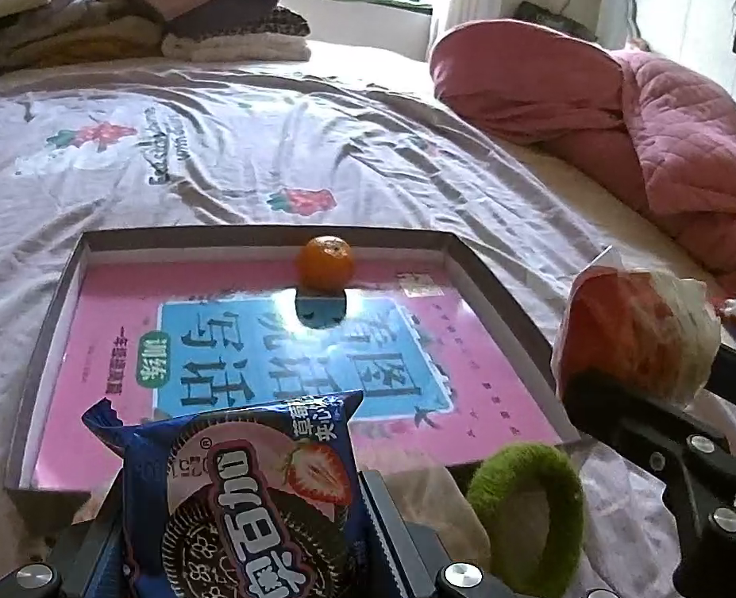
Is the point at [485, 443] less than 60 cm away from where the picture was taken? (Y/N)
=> Y
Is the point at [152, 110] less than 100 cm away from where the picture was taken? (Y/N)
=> Y
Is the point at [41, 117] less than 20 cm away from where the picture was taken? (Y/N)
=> N
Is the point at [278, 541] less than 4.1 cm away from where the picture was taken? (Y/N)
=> N
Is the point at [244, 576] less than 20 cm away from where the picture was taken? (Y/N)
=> Y
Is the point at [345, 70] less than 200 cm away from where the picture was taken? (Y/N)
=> Y
